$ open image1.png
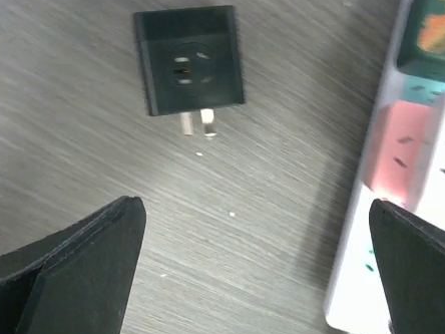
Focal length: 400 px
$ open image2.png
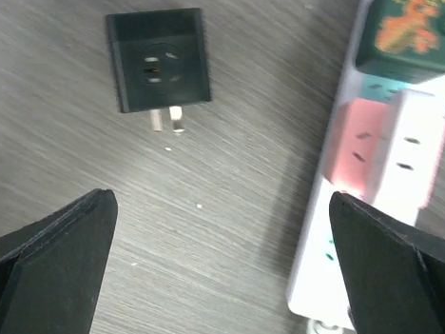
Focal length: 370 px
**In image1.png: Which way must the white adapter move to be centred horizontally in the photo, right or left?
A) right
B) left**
B) left

